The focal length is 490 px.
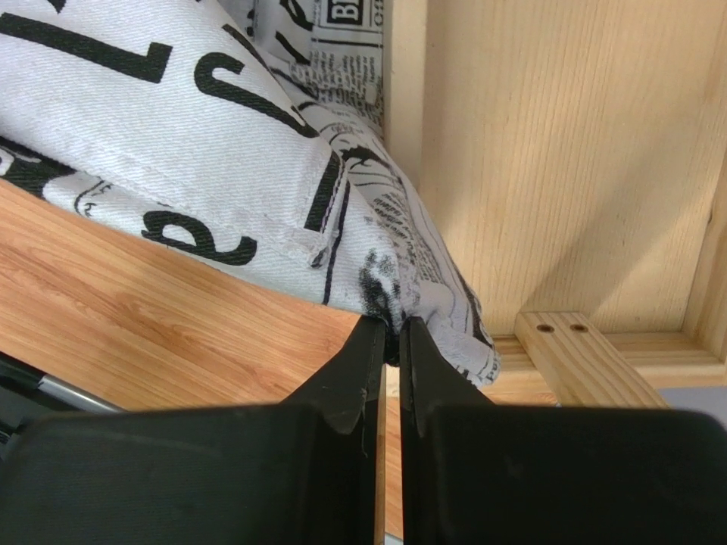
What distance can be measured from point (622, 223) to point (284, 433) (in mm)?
329

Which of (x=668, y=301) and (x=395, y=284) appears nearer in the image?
(x=395, y=284)

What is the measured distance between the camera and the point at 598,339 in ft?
0.971

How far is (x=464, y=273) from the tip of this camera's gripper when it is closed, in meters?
0.178

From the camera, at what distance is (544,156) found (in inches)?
11.52

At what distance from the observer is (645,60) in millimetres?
275

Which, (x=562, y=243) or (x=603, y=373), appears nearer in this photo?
(x=603, y=373)

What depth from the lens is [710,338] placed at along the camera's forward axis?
0.311 m

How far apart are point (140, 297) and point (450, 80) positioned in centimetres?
23.3

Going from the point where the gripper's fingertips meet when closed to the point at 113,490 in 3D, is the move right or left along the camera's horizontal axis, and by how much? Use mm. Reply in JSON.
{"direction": "left", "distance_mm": 26}

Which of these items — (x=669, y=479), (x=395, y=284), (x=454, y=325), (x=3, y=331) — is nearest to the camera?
(x=669, y=479)

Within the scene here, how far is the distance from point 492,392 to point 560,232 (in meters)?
0.113

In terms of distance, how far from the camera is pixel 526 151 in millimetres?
291

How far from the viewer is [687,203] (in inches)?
12.03

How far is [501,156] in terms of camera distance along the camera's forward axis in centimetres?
29.2

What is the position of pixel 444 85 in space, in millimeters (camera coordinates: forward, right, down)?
(277, 47, -108)

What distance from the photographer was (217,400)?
348 millimetres

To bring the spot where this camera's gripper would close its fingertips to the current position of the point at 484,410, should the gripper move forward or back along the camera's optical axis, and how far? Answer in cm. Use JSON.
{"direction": "back", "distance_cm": 11.5}

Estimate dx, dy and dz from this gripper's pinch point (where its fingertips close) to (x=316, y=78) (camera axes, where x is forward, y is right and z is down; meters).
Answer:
(0.102, -0.034, -0.116)

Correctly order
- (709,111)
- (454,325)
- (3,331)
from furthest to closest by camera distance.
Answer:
1. (3,331)
2. (709,111)
3. (454,325)

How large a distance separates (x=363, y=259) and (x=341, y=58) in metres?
0.159

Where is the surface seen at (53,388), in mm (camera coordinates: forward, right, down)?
(340, -206, 78)

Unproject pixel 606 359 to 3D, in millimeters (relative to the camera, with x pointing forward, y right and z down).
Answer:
(274, 142, 51)

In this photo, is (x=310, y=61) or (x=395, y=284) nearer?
(x=395, y=284)

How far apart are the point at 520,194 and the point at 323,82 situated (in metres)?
0.137

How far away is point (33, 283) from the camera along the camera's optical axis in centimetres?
31.3

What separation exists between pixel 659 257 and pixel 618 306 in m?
0.043
